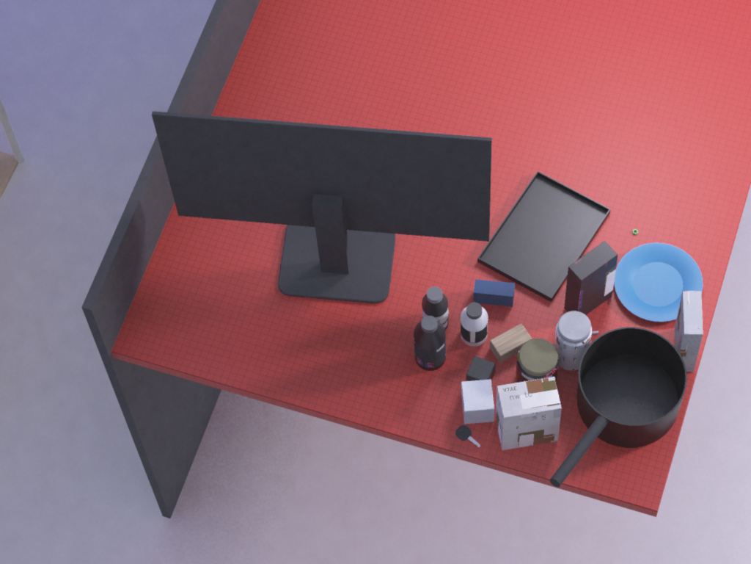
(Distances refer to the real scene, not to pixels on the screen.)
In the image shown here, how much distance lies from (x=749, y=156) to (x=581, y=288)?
52.9 cm

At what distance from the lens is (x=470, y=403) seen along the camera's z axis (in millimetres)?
3738

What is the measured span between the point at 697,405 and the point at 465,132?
3.575 feet

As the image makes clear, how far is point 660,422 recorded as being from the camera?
3.666m

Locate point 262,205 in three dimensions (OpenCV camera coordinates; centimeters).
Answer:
(-21.4, -14.5, 376.9)

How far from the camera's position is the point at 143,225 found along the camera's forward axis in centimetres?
386.6

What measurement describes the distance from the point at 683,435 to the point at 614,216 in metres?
0.944

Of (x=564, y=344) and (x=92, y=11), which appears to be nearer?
(x=564, y=344)

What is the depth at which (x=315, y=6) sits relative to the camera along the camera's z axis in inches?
166.49

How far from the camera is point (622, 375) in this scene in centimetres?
381.4

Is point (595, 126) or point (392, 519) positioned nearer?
point (595, 126)

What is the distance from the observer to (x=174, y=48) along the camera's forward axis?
528.9cm

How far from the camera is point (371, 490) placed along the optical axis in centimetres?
470.6

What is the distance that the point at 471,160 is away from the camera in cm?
353.1

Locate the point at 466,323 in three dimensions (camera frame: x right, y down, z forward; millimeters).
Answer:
(172, 79, 3790)

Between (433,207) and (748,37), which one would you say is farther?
(748,37)

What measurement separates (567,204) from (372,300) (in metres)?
0.442
